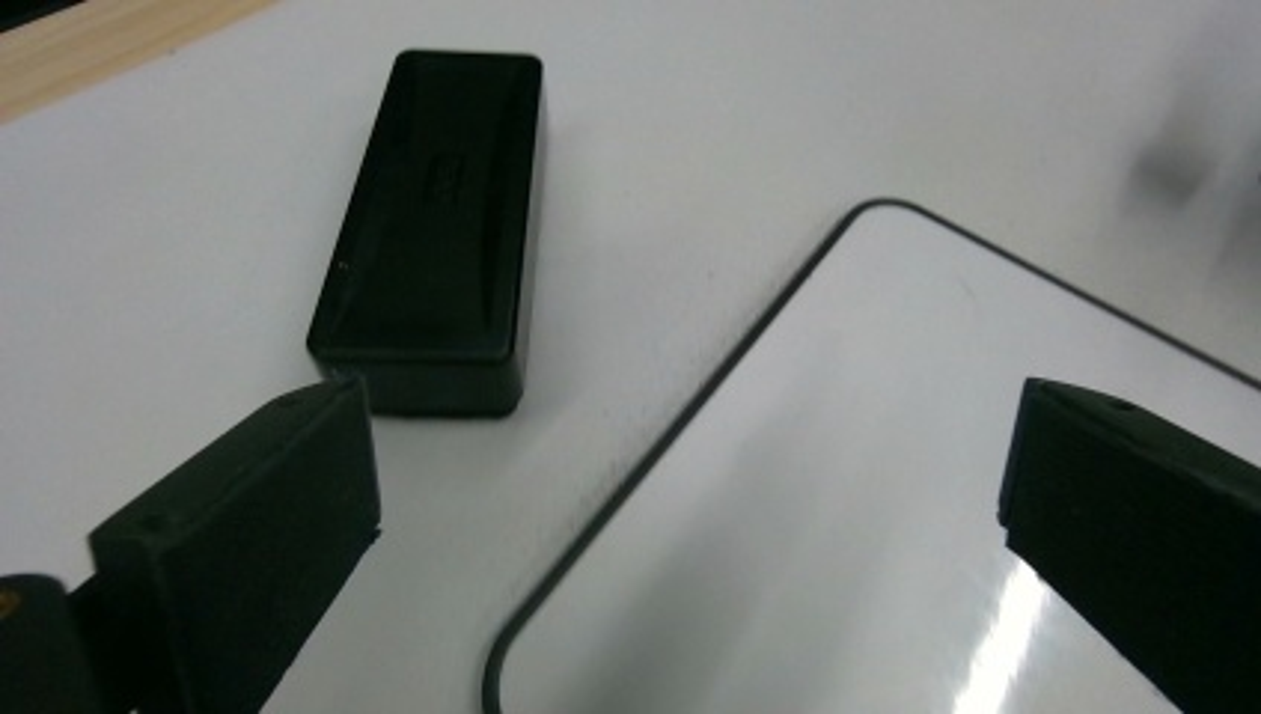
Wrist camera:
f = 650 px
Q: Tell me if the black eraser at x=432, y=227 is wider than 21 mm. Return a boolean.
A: True
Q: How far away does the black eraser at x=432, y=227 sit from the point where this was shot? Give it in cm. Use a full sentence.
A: In camera coordinates, the black eraser at x=432, y=227 has a depth of 17.2 cm.
